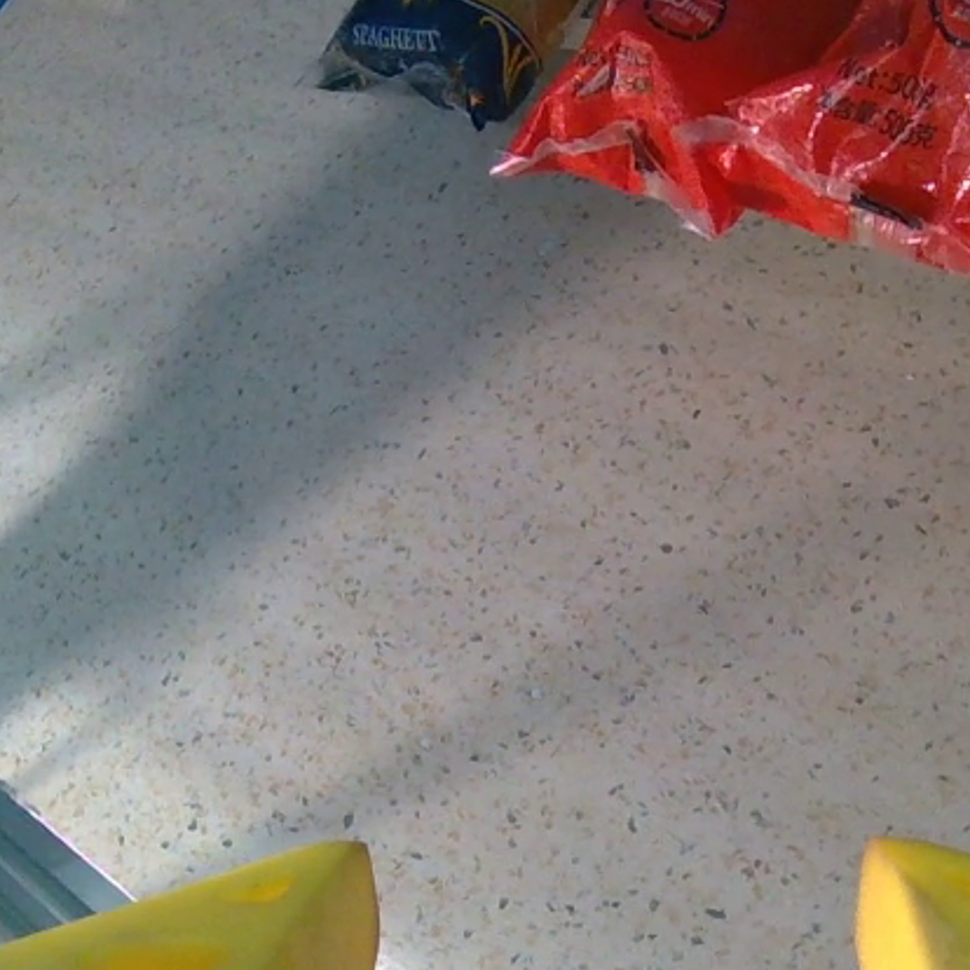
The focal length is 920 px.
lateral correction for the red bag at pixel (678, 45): 1.7 cm to the right
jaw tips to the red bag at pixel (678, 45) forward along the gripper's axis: 19.0 cm
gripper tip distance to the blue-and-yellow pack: 26.3 cm
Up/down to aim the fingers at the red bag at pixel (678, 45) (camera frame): Up
